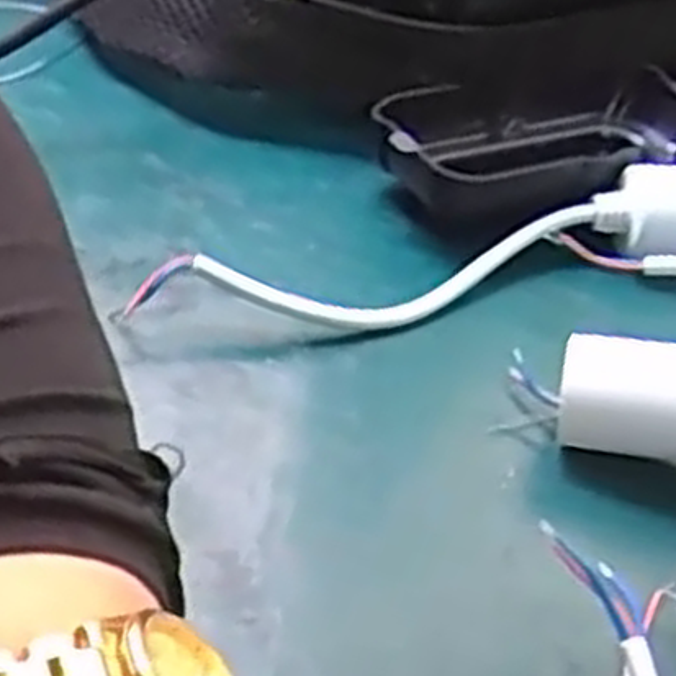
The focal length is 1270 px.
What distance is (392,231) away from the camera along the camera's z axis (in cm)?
38.5

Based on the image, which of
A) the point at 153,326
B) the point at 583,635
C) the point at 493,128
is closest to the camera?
the point at 583,635

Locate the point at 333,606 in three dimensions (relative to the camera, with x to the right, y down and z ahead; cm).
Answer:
(-0.1, 5.8, 27.1)

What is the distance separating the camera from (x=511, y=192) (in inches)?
14.33

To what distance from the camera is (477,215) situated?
1.215 feet

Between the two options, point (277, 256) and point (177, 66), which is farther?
point (177, 66)

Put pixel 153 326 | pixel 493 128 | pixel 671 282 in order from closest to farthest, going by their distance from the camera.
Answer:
pixel 153 326, pixel 671 282, pixel 493 128

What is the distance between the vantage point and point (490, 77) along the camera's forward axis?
40.0 cm

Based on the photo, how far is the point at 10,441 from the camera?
205 millimetres

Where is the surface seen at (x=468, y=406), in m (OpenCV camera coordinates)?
(0.033, 0.018, 0.324)

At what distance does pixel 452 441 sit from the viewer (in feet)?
1.033

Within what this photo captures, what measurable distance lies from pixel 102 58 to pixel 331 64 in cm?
8.8

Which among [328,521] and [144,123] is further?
[144,123]

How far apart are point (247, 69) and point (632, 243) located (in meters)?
0.137

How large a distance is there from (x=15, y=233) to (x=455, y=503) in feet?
0.396

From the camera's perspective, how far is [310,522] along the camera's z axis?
0.290m

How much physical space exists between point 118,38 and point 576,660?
27.0cm

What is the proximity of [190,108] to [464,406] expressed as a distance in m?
0.160

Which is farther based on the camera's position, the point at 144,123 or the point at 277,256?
the point at 144,123

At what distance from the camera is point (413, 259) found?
1.230 ft

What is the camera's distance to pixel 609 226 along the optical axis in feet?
1.224

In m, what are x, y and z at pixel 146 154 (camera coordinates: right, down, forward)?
(-0.061, -0.058, 0.403)

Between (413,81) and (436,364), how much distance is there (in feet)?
0.367
